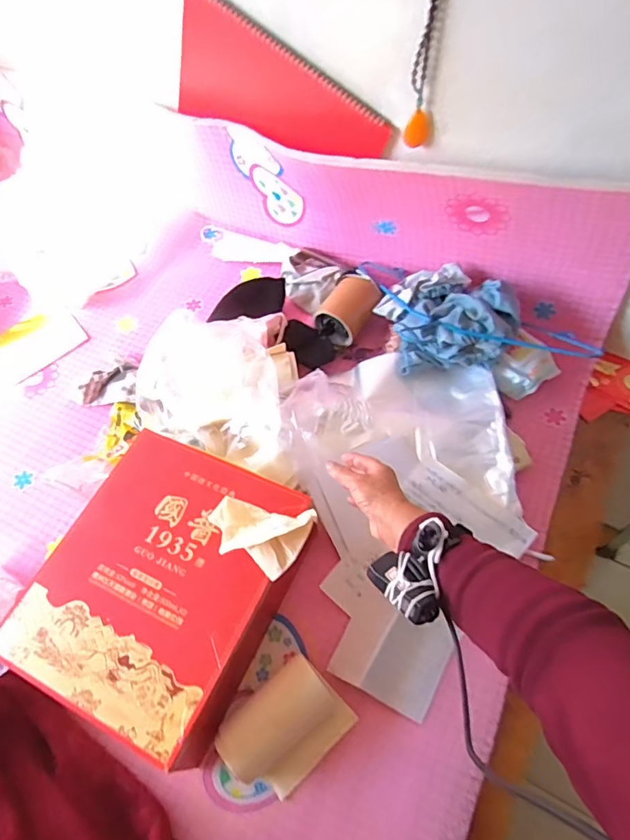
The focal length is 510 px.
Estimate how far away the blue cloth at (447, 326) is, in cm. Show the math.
Opposite edges: (375, 311), (519, 311)
Real span ≈ 23.6 cm
Span in pixels = 519 - 375 = 144 px
Depth = focal length · real span / span in pixels = 510 · 23.6 / 144 = 83.6 cm
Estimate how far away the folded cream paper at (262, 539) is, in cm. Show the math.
Opposite edges: (214, 508), (300, 553)
Real span ≈ 11.8 cm
Span in pixels = √((300 - 214)² + (553 - 508)²) = 97 px
Depth = focal length · real span / span in pixels = 510 · 11.8 / 97 = 62.0 cm
